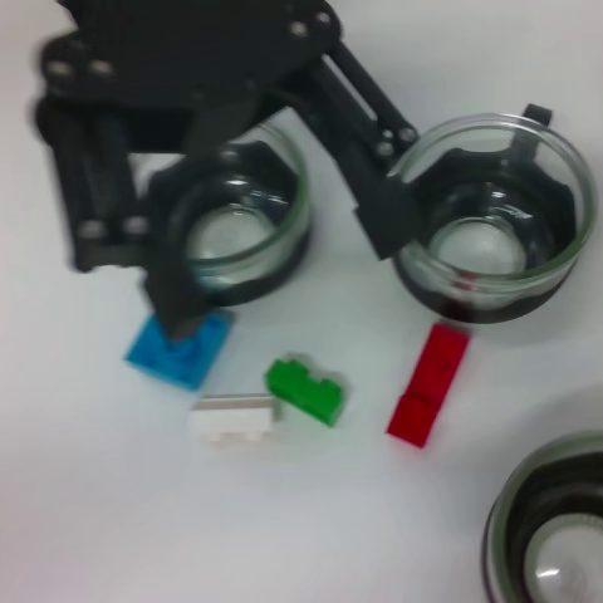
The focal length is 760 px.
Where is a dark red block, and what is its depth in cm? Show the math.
Pixel: (416, 413)
Edge pixels: (404, 440), (453, 329)
Size in the image = √((453 - 404)² + (440 - 329)²) = 121 px
True size ≈ 4.8 cm
Distance = focal length × true size / size in the image = 760 × 4.8 / 121 = 30.1 cm
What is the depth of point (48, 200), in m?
0.363
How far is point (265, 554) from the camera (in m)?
0.282
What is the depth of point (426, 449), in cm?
29.2
